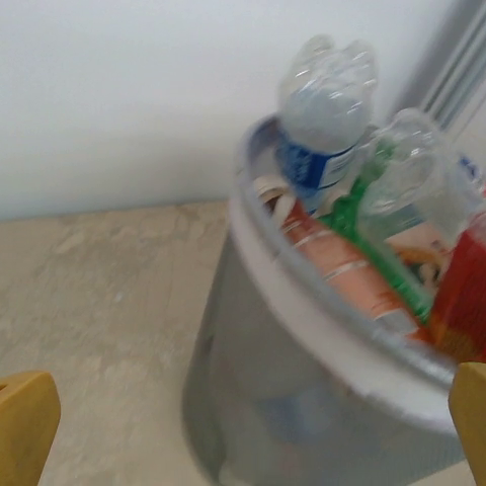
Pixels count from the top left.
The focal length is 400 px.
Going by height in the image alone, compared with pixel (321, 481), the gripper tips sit higher.
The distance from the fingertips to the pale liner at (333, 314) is 80 millimetres.
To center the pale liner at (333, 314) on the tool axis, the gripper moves 35 millimetres right and 29 millimetres down.
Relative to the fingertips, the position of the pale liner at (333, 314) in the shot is higher.
